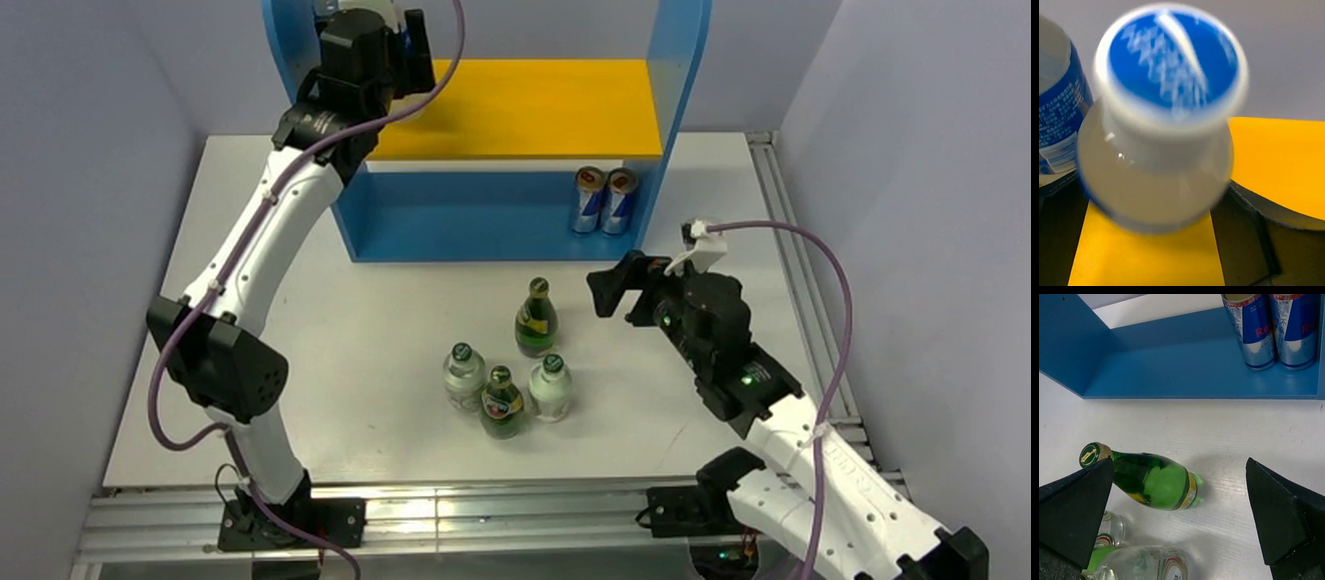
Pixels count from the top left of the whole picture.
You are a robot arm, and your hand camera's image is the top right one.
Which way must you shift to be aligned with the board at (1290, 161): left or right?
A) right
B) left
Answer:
A
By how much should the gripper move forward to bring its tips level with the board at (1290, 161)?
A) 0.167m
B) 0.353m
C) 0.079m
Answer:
C
